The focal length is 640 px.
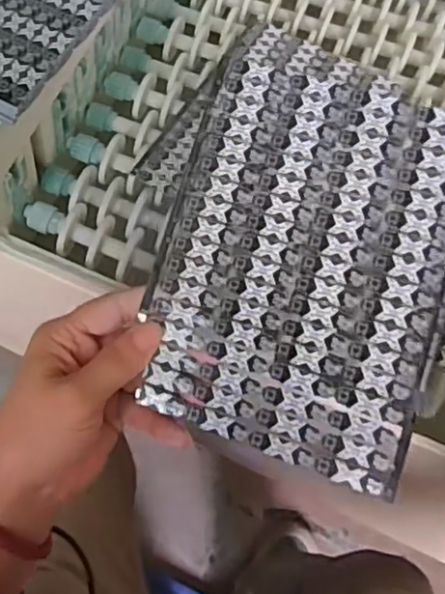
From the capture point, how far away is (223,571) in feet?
4.200

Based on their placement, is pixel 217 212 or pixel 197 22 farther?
pixel 197 22

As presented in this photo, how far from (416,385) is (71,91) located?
0.299 m

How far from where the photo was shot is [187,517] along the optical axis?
4.257 feet

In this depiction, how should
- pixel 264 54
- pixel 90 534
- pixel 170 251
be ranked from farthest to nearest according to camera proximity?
pixel 90 534
pixel 264 54
pixel 170 251

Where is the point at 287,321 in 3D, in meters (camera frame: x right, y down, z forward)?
(0.031, 0.009, 0.347)

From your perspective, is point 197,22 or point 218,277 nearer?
point 218,277

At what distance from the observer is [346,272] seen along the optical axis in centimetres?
34.7

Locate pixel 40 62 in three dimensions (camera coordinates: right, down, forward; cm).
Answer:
(-10.9, -14.2, 35.5)

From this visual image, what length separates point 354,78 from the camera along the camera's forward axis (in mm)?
528

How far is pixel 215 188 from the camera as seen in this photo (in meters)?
0.346

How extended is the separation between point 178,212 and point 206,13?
0.949 feet

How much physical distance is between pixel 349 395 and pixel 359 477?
3.8cm

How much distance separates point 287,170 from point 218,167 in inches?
1.43

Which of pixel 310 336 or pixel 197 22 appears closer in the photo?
pixel 310 336

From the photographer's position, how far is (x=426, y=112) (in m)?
0.347

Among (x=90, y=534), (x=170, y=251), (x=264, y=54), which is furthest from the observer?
(x=90, y=534)

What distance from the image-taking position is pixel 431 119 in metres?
0.347

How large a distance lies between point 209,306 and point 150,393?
55mm

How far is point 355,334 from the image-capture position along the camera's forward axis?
0.347 metres

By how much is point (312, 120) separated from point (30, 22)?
186 millimetres

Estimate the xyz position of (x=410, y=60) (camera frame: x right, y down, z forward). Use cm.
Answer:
(16.4, -21.1, 56.9)

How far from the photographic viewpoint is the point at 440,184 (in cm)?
34.7
